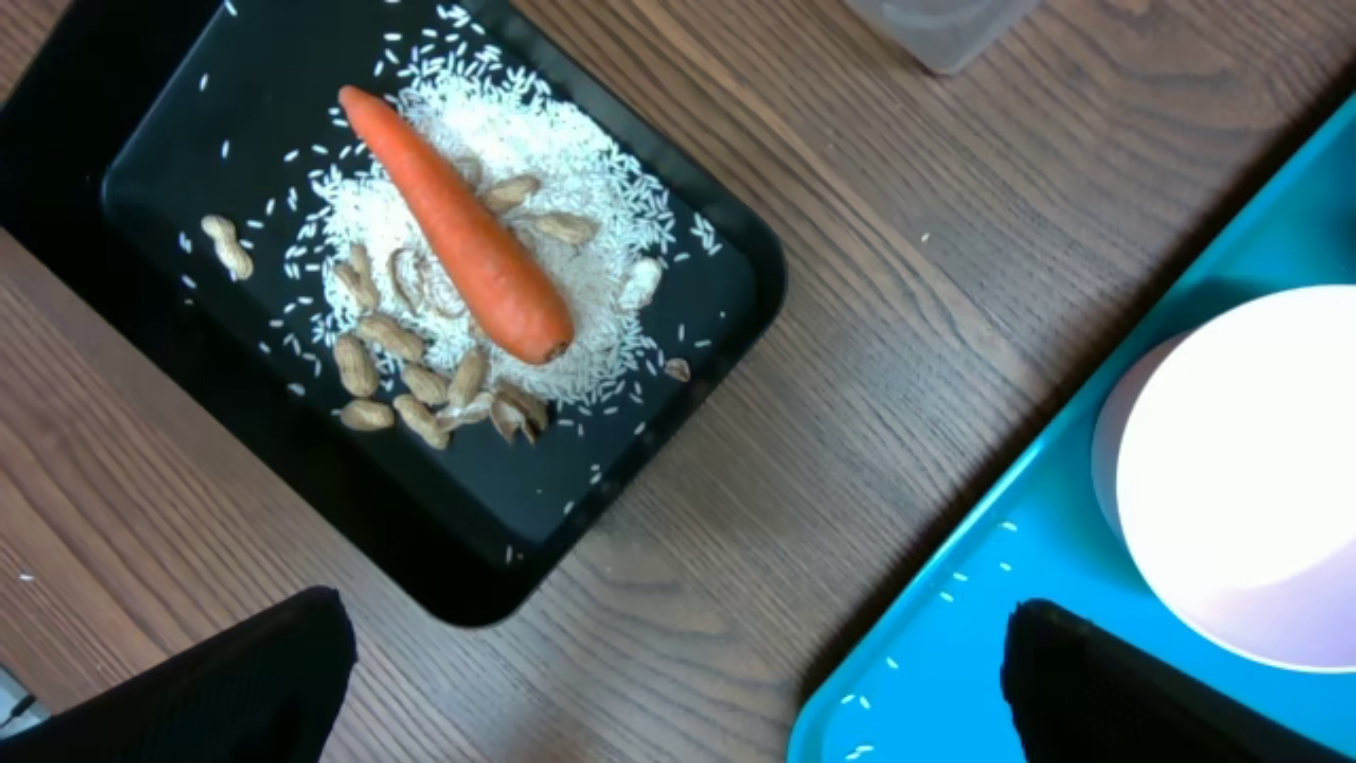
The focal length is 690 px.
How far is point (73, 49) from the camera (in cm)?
24.9
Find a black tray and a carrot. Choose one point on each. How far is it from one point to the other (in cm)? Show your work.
Black tray: at (638, 454), depth ≈ 27.5 cm
Carrot: at (456, 221), depth ≈ 24.3 cm
Difference across the image ≈ 10.6 cm
Depth difference = 27.5 - 24.3 = 3.2 cm
Distance = sqrt(difference across the image^2 + depth difference^2) = sqrt(10.6^2 + 3.2^2) = 11.1 cm
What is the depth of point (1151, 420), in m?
0.252
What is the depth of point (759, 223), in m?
0.260
